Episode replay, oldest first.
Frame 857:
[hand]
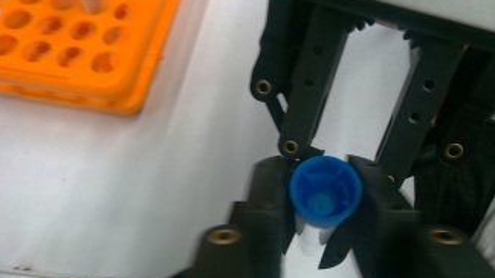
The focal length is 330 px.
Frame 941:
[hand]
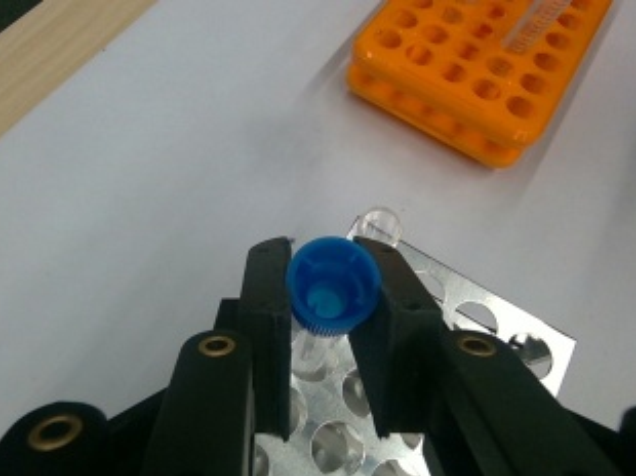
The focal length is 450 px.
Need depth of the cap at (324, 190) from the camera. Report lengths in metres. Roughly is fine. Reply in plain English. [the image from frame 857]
About 0.10 m.

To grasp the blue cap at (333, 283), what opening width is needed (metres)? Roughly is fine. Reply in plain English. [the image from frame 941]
I'd estimate 0.02 m.

